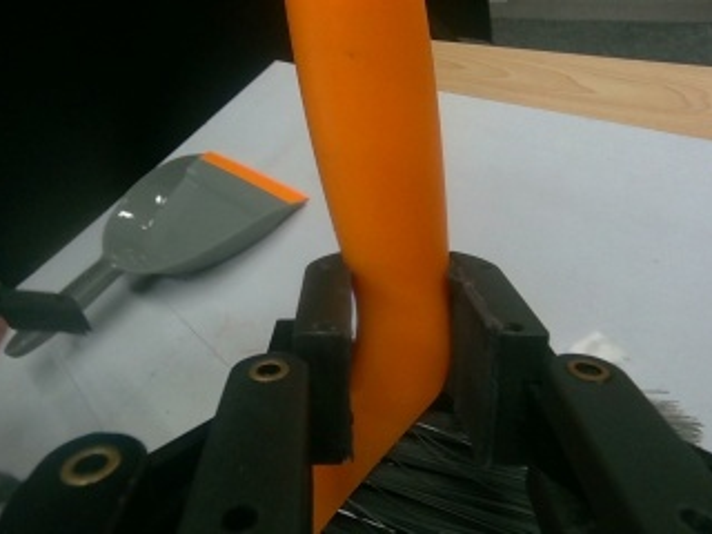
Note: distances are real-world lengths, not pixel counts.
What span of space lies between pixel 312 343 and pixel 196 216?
0.414 metres

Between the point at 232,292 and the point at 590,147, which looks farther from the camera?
the point at 232,292

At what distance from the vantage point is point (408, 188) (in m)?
0.086

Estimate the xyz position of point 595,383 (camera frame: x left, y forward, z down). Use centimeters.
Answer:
(-3.4, 6.8, 1.7)

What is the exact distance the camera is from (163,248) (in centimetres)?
44.8

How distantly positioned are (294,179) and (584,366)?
38.8cm

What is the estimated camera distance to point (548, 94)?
40.9cm

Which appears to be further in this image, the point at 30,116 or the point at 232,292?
the point at 30,116

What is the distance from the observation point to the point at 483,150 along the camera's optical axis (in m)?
0.369

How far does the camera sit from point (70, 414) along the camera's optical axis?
0.365 meters

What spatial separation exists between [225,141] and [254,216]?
144 mm

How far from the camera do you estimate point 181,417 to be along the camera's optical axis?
1.066 feet

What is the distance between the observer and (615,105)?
37.5 centimetres

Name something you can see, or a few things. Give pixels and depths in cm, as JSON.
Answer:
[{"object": "hand brush", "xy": [386, 201], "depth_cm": 8.6}, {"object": "orange lip", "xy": [252, 179], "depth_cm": 45.6}]

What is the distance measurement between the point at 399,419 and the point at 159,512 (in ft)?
0.163

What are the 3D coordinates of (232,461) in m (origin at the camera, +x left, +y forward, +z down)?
(0.014, 0.054, 0.022)

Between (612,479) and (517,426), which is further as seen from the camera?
(517,426)

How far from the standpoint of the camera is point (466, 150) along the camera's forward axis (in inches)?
14.85
